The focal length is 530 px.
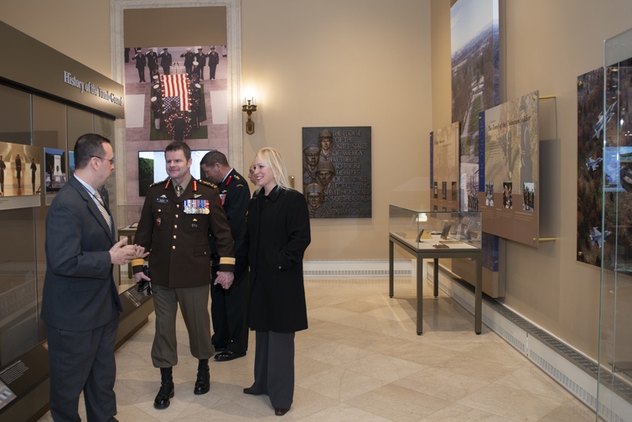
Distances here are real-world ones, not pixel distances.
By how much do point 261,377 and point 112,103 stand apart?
137 inches

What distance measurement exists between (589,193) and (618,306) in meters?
1.58

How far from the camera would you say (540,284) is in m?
5.07

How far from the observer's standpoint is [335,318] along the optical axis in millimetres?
6442

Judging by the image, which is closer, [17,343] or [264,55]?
[17,343]

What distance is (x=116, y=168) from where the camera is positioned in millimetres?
7991

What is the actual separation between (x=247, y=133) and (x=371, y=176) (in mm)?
2233

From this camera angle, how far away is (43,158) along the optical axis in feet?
13.7

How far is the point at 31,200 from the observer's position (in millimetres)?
4026

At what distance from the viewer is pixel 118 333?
5.04 metres

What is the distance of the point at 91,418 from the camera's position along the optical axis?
3.20 metres

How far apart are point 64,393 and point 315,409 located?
1.73m

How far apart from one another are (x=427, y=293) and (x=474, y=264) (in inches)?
63.0

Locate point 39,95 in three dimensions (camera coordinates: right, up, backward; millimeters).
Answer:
(-2248, 942, -4145)

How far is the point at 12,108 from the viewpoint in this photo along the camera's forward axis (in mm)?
3711

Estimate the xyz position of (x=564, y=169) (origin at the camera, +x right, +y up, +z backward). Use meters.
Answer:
(2.05, 0.34, -4.55)

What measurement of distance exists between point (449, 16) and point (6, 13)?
7.42m

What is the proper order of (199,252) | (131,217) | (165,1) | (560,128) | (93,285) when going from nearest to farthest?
(93,285) → (199,252) → (560,128) → (131,217) → (165,1)

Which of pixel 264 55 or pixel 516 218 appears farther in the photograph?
pixel 264 55

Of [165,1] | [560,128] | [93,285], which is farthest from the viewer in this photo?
[165,1]

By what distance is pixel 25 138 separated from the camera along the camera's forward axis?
154 inches

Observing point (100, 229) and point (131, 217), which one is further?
point (131, 217)

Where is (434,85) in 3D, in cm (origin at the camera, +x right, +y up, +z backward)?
(194, 206, -889)
